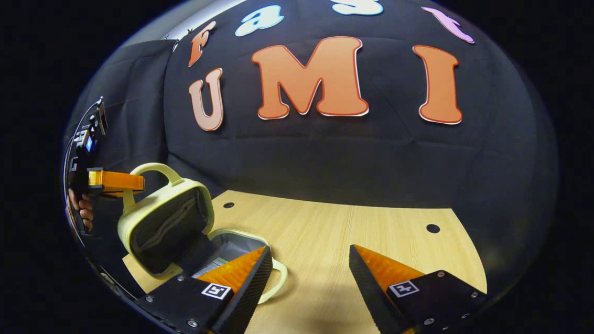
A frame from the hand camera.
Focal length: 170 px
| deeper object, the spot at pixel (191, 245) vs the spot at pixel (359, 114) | spot at pixel (359, 114) |
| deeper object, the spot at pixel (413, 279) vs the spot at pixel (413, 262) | spot at pixel (413, 262) |
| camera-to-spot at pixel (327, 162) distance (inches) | 21.1 |
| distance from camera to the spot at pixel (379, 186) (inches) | 20.0 |
